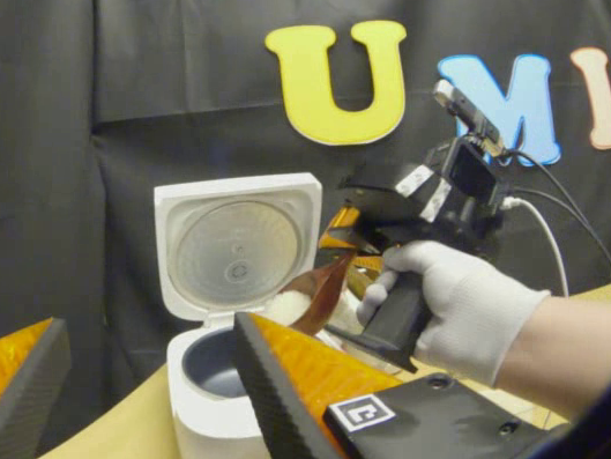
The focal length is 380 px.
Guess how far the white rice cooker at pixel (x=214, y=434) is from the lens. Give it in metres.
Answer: roughly 0.387 m
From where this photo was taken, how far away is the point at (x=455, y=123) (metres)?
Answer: roughly 0.908 m
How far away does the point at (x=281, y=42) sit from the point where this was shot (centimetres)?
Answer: roughly 87.6 cm
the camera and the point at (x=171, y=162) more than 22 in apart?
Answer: yes
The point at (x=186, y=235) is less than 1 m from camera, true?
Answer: yes
